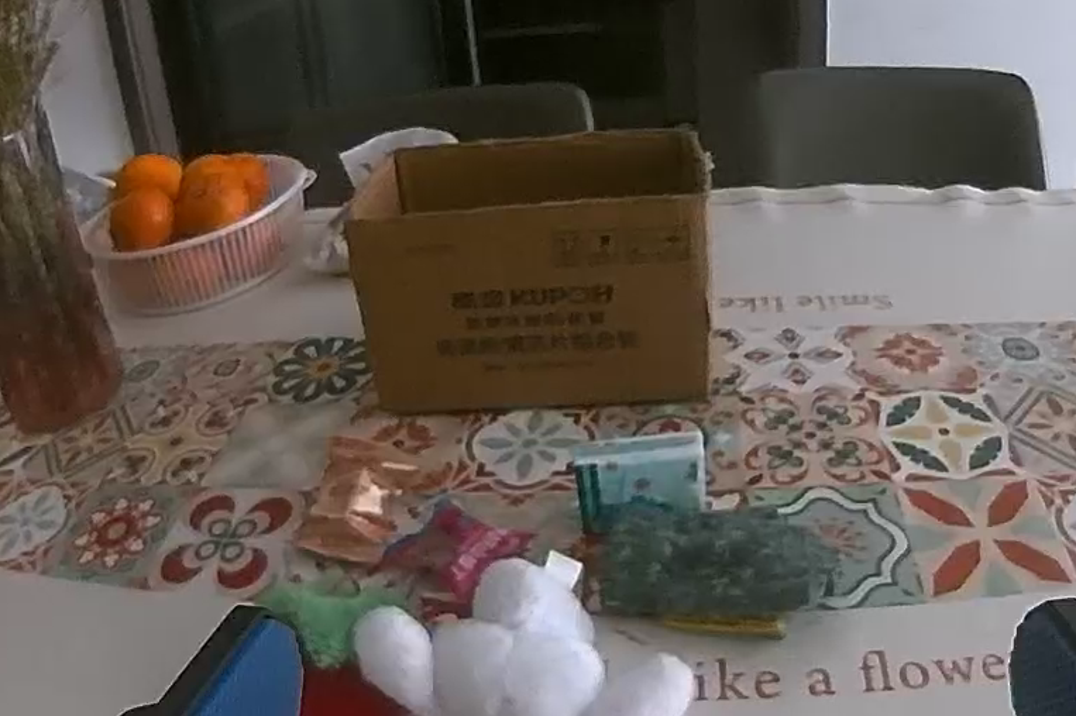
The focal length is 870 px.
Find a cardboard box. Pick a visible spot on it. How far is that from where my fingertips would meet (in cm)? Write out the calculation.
Where the fingertips would meet: pixel (659, 598), depth ~ 12.9 cm
Cardboard box: pixel (516, 269), depth ~ 54.5 cm
Forward = object depth - fingertip depth = 54.5 - 12.9 = 41.6 cm
Right of the fingertips ~ -8.6 cm
Down from the fingertips ~ -9.3 cm
Distance = sqrt(forward**2 + right**2 + down**2) = sqrt(41.6**2 + (-8.6)**2 + (-9.3)**2) = 43.5 cm
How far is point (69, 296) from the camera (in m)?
0.599
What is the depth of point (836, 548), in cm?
48.0
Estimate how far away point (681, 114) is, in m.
1.972
